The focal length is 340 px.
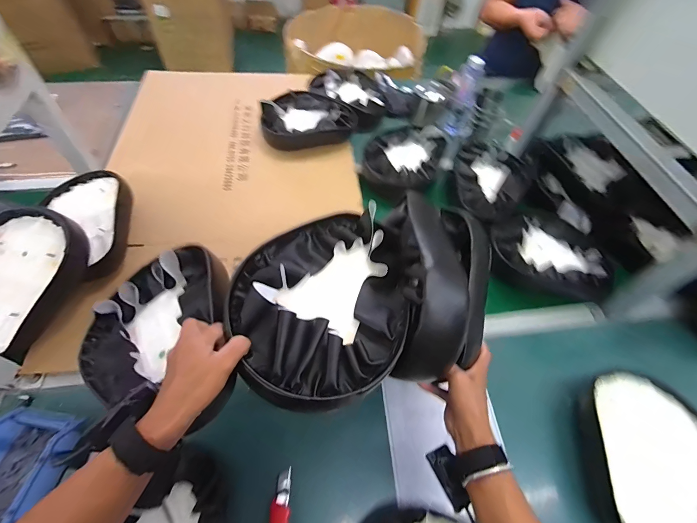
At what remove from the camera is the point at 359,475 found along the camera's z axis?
59.3cm

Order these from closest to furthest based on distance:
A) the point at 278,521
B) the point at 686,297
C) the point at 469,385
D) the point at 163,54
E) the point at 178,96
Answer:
the point at 469,385 → the point at 278,521 → the point at 686,297 → the point at 178,96 → the point at 163,54

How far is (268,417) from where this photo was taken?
628 millimetres

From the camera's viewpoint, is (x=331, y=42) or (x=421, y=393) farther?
(x=331, y=42)

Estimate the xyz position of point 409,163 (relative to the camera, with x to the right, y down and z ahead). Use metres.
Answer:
(0.172, -0.276, 0.955)

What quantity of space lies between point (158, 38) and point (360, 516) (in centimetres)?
269.5

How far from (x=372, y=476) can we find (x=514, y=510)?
30.0 cm

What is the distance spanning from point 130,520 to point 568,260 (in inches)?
37.86

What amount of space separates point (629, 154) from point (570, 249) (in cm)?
24.1

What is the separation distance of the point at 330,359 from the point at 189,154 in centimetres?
90.7

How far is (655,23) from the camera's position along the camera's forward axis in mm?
708

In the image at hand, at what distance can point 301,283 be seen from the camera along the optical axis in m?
0.45

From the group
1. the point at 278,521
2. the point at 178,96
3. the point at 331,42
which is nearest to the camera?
the point at 278,521

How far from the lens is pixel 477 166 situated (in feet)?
3.19

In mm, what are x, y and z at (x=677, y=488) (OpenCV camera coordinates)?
(529, 365, 544)

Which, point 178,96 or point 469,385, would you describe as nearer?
point 469,385

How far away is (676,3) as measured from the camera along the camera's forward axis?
672mm

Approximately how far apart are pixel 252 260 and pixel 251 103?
3.022ft

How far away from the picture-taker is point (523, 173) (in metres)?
0.97

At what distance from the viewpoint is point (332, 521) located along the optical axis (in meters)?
0.57

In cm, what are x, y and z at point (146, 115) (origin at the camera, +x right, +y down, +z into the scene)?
(-62.9, -45.5, 105.3)

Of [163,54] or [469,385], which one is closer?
[469,385]

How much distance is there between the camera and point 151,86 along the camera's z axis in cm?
109.5
